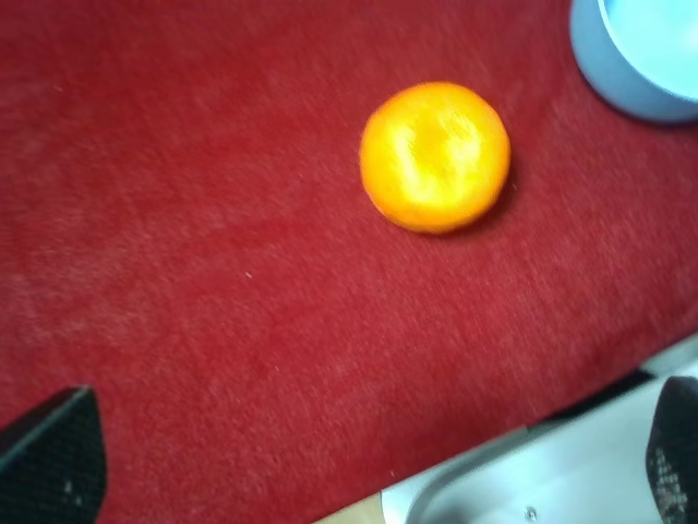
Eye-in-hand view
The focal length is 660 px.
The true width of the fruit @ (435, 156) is 7.2cm.
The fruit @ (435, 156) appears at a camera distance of 30.8cm.
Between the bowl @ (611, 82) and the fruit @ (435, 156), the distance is 11.4cm.
